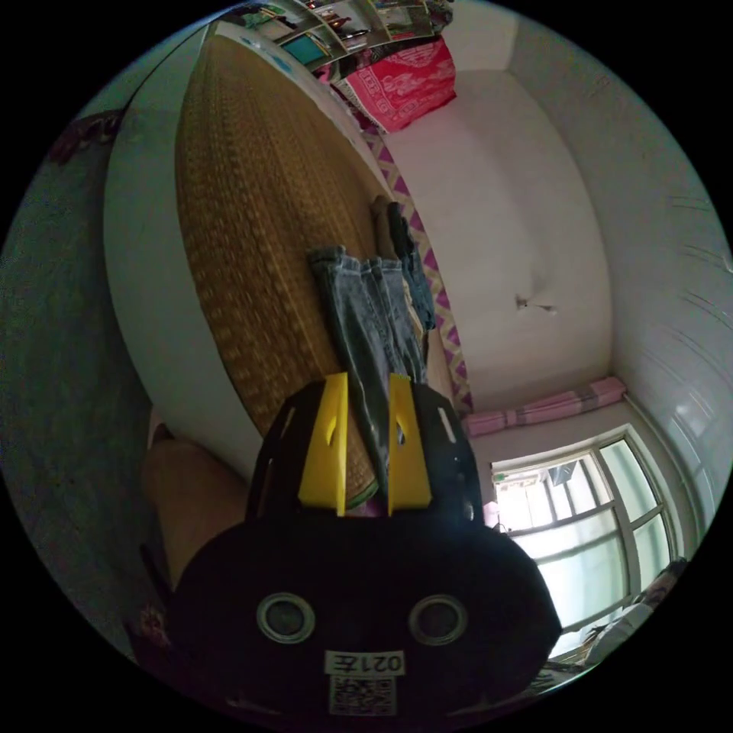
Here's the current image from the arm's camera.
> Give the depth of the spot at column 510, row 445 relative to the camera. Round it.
It's roughly 197 centimeters from the lens.
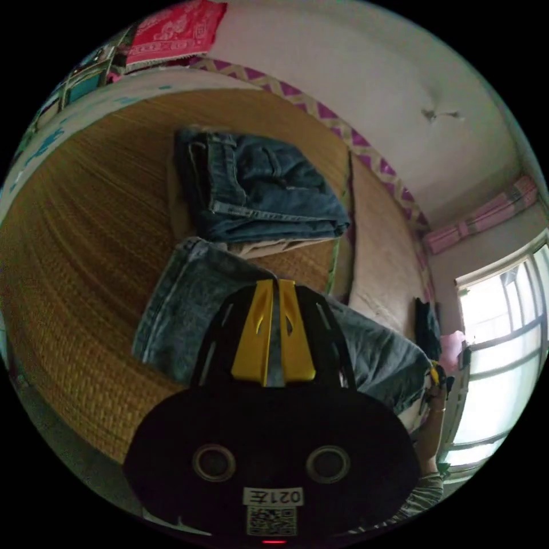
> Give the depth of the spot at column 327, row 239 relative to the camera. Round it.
It's roughly 42 centimeters from the lens.
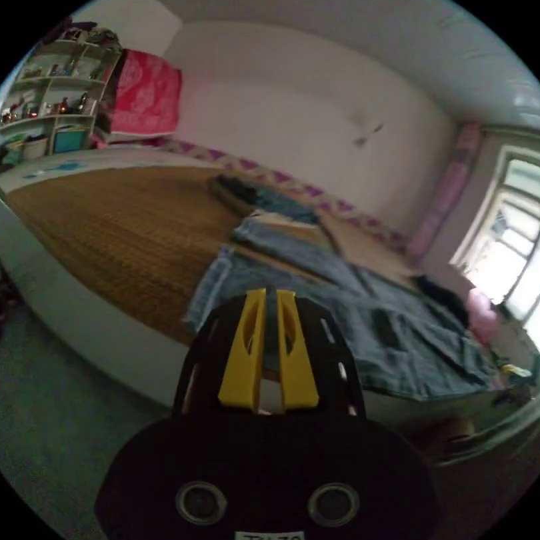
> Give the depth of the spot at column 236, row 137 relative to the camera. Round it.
It's roughly 185 centimeters from the lens.
